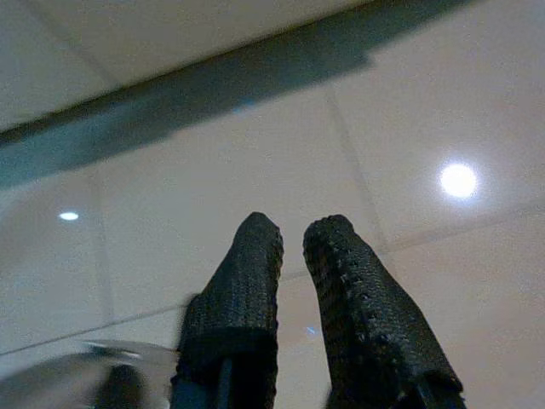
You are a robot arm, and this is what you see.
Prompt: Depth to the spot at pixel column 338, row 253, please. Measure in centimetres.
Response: Depth: 7.6 cm.

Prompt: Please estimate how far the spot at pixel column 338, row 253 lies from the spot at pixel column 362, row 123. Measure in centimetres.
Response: Approximately 67.0 cm.

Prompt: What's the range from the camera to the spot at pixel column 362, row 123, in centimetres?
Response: Maybe 69.9 cm.

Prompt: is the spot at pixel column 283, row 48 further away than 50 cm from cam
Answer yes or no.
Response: Yes

